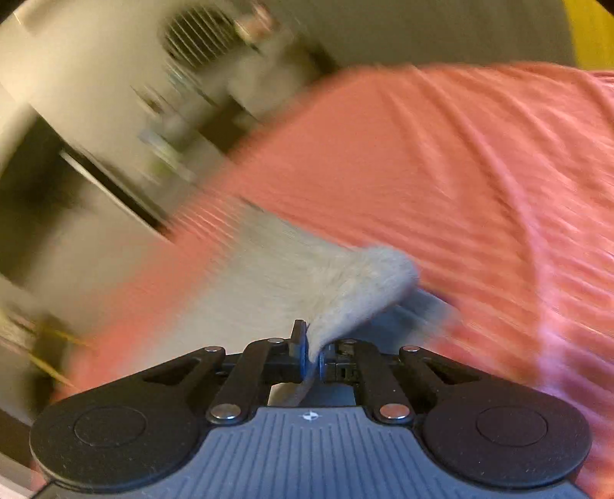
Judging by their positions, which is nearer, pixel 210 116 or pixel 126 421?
pixel 126 421

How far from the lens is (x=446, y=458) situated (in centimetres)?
4.0

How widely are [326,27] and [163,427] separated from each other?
1640 millimetres

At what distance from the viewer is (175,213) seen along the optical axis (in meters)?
1.470

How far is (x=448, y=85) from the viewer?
0.298m

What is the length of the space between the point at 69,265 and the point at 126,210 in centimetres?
74.9

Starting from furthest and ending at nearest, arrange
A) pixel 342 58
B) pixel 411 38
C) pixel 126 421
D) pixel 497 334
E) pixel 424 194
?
pixel 342 58 > pixel 411 38 > pixel 424 194 > pixel 497 334 > pixel 126 421

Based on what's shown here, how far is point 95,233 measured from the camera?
1616 millimetres

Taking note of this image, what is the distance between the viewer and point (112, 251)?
1728 mm

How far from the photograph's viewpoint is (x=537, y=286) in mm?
129

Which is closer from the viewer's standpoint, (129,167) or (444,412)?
(444,412)

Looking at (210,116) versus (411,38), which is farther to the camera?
(210,116)

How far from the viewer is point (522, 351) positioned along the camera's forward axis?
0.383ft

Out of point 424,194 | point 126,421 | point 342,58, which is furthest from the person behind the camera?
point 342,58

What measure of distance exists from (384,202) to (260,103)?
1364 millimetres

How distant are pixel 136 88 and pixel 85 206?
89.1cm

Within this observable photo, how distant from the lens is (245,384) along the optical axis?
67mm

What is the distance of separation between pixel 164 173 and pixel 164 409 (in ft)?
5.302

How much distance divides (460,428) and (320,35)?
169.8 cm

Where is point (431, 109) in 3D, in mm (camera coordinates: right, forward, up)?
(142, 283, 184)

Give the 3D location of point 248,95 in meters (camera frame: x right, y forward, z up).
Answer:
(-0.329, 1.269, 0.872)

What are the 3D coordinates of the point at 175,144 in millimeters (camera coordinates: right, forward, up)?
(-816, 1464, 714)

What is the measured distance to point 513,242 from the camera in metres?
0.152
